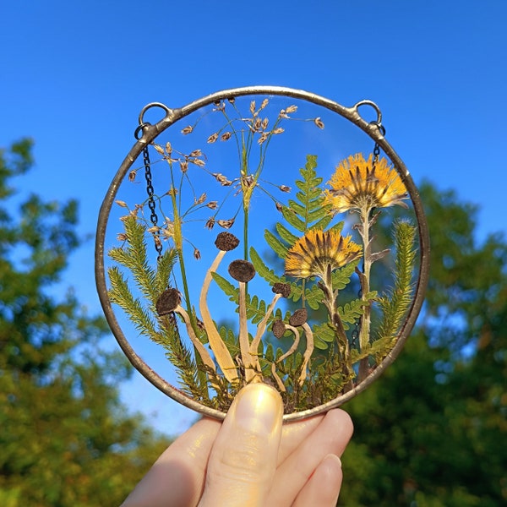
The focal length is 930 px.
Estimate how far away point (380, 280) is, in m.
0.34
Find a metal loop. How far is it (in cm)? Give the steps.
Position in the image: (149, 107)
Edges: (139, 116), (168, 107)
Apparent size = √((168 − 139)² + (116 − 107)²) = 30 px
True size ≈ 1.1 cm
Distance from the camera = focal length × true size / apparent size = 930 × 1.1 / 30 = 34.1 cm
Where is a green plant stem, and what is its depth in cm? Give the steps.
Position in the image: (365, 291)
Edges: (360, 381), (367, 207)
Apparent size = √((367 − 360)² + (381 − 207)²) = 174 px
True size ≈ 6.4 cm
Distance from the camera = focal length × true size / apparent size = 930 × 6.4 / 174 = 34.2 cm
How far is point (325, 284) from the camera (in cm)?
33.7
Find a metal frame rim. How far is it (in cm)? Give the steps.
Position in the image: (183, 113)
Edges: (95, 258), (424, 215)
Apparent size = √((424 − 95)² + (258 − 215)²) = 332 px
True size ≈ 11.9 cm
Distance from the camera = focal length × true size / apparent size = 930 × 11.9 / 332 = 33.3 cm
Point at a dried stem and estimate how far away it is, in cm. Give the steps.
Position in the image: (212, 328)
Edges: (217, 253), (231, 382)
Apparent size = √((231 − 217)² + (382 − 253)²) = 130 px
True size ≈ 4.6 cm
Distance from the camera = focal length × true size / apparent size = 930 × 4.6 / 130 = 32.9 cm
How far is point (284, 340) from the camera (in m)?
0.34
